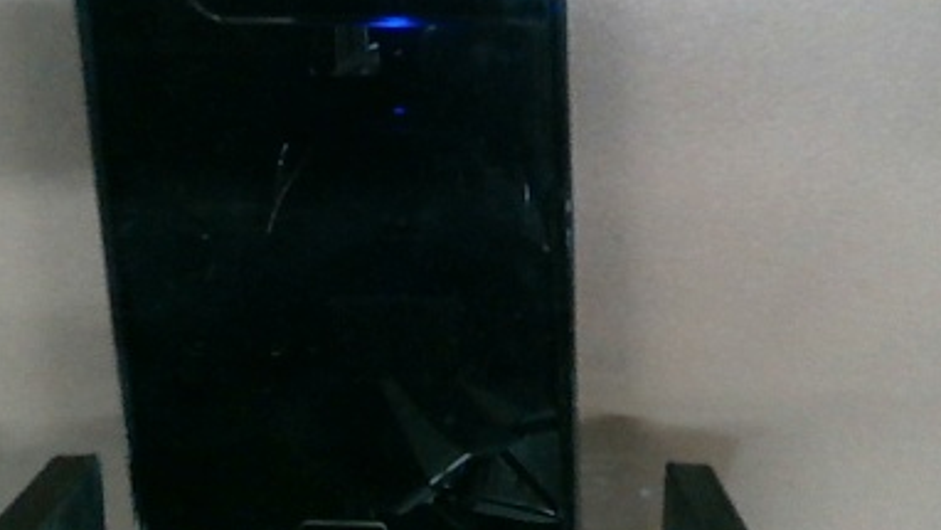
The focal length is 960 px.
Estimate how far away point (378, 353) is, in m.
0.14
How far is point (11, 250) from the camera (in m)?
0.15
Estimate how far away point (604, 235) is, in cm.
15.9
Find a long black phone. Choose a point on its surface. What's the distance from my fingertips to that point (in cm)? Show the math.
Where the fingertips would meet: at (391, 481), depth ≈ 16.4 cm
Long black phone: at (331, 279), depth ≈ 13.8 cm
Ahead = object depth − fingertip depth = 13.8 − 16.4 = -2.6 cm
Right of the fingertips ≈ -0.7 cm
Down from the fingertips ≈ -3.9 cm
Total distance = √(ahead² + right² + down²) = √((-2.6)² + (-0.7)² + (-3.9)²) = 4.7 cm
